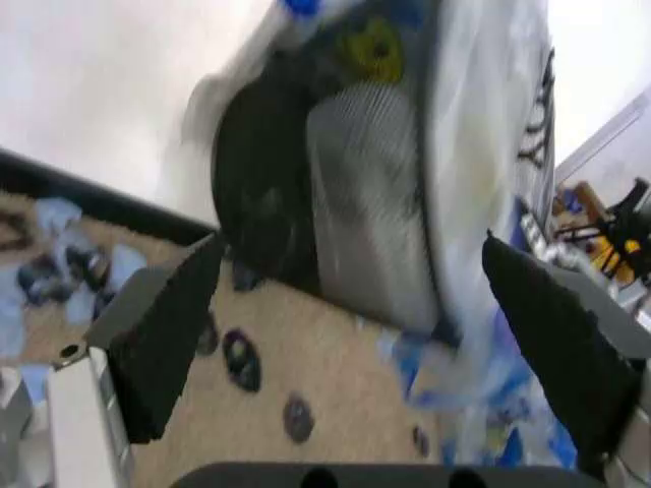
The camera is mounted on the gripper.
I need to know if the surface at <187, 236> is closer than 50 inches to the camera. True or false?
true
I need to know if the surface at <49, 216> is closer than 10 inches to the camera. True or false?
false
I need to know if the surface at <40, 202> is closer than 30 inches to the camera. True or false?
true
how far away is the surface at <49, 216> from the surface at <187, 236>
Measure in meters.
approximately 0.177 meters
